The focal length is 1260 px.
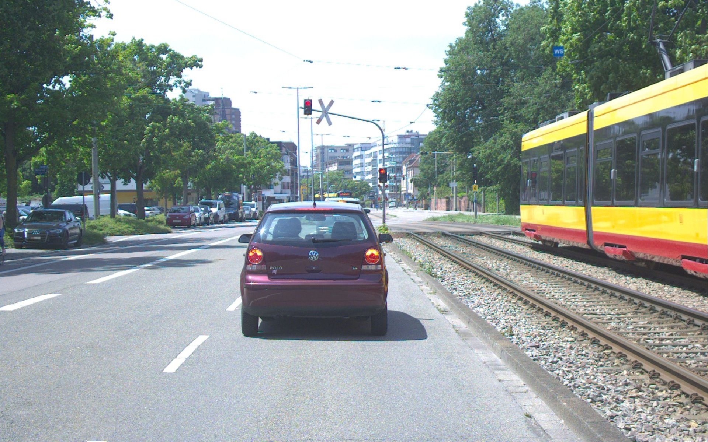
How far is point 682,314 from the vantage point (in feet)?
52.9

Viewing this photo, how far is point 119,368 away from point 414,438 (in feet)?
13.6

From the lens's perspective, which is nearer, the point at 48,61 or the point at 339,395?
the point at 339,395

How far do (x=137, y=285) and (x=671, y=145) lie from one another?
956 cm

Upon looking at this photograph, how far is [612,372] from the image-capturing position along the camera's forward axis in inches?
437

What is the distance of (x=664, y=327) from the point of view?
15093 mm

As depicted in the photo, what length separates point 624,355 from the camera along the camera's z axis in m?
12.3

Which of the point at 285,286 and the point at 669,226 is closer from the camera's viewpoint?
the point at 285,286

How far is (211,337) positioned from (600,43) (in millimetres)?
39626

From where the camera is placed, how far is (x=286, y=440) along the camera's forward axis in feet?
26.1

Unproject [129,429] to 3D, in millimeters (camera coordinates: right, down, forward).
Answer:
(-1473, 1407, 8390)

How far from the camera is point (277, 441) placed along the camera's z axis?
7967 mm

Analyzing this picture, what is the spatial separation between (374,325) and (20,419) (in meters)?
5.41

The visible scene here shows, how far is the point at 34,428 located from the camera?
8.30 metres

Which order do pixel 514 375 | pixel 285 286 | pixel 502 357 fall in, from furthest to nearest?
pixel 285 286 > pixel 502 357 > pixel 514 375

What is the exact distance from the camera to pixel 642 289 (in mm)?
20978

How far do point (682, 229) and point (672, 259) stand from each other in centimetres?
120

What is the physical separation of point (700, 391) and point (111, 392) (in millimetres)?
4551

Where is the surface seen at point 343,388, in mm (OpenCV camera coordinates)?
(-68, 1375, 10170)

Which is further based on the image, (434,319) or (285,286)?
(434,319)

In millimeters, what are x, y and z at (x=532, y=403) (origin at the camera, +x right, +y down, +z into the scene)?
(1373, 1410, 9573)

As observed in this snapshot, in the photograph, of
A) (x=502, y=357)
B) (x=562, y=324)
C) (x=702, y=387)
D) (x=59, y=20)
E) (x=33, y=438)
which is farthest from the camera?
(x=59, y=20)

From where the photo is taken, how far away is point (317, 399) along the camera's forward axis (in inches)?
377
